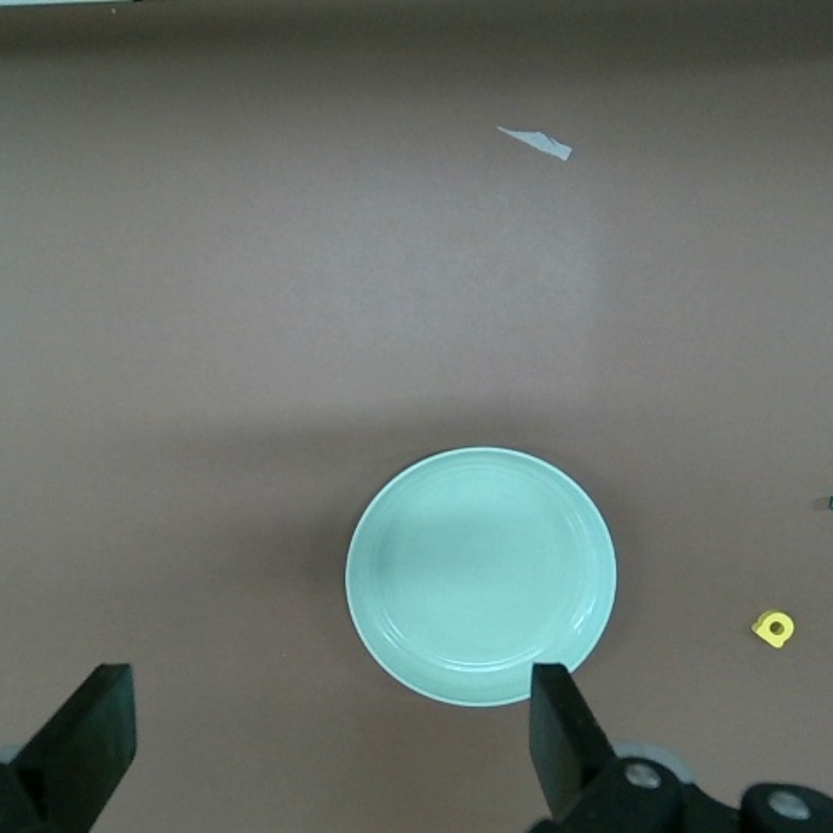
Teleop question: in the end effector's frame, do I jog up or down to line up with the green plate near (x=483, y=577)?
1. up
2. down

2

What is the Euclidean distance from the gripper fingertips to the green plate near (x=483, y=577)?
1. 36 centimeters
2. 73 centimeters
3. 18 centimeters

1

